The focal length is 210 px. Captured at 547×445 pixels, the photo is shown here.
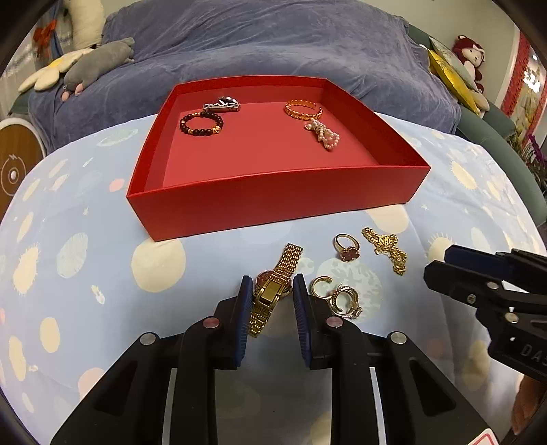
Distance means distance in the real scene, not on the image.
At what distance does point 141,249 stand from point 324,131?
0.736 ft

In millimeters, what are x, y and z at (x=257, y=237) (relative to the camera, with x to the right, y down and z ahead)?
(-13, 5, 152)

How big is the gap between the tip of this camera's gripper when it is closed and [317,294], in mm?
29

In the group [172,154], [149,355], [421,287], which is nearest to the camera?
[149,355]

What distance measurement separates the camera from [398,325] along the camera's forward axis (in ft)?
0.39

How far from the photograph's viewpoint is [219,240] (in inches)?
5.87

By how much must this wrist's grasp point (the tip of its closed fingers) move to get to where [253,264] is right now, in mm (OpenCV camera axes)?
(-14, -12, 10)

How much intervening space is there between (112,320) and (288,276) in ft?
0.42

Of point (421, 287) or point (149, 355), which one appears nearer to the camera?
point (149, 355)

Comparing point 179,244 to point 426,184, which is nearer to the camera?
point 179,244

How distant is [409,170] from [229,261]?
159 mm

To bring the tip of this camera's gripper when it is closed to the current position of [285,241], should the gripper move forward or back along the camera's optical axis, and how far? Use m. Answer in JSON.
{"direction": "forward", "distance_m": 0.022}

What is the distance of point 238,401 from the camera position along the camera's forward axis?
0.09 m

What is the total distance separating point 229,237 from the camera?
0.15m

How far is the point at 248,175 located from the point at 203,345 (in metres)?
0.09

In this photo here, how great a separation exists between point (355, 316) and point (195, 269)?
0.359ft

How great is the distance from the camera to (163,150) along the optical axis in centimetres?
18.2

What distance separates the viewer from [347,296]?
0.431 feet

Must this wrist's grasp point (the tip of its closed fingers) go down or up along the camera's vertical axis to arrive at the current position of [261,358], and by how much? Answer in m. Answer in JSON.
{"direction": "down", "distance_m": 0.039}

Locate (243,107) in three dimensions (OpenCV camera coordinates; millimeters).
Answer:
(-46, -182, 276)

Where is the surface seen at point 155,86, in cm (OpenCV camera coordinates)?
(-42.6, -51.3, 53.4)

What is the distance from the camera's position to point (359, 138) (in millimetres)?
243

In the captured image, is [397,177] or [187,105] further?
[187,105]

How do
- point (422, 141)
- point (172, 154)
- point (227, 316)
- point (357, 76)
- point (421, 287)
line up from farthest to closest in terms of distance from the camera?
point (357, 76) → point (422, 141) → point (172, 154) → point (421, 287) → point (227, 316)

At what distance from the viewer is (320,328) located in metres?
0.08

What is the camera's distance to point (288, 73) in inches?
23.36

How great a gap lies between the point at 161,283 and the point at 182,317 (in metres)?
0.03
